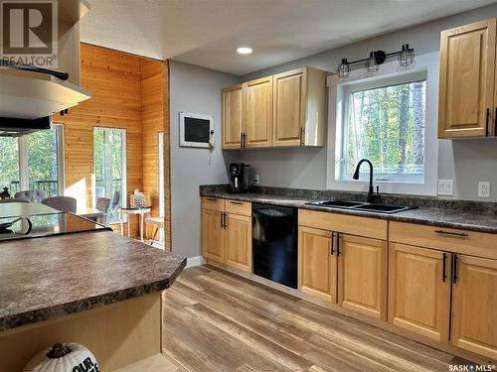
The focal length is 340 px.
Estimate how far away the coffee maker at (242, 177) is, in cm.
421.1
